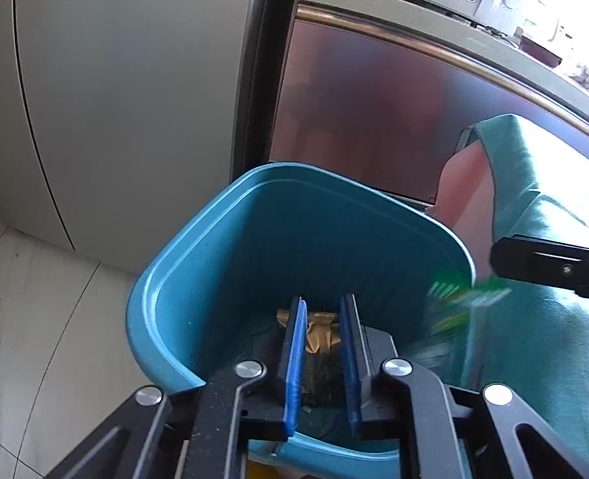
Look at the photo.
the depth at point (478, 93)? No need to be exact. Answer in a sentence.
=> Point (478, 93) sits 46 cm from the camera.
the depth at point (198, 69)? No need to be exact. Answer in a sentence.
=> Point (198, 69) sits 42 cm from the camera.
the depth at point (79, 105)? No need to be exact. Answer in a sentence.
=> Point (79, 105) sits 48 cm from the camera.
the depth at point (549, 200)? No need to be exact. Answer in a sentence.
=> Point (549, 200) sits 21 cm from the camera.
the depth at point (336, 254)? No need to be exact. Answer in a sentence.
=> Point (336, 254) sits 28 cm from the camera.
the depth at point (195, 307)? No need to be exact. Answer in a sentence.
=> Point (195, 307) sits 23 cm from the camera.
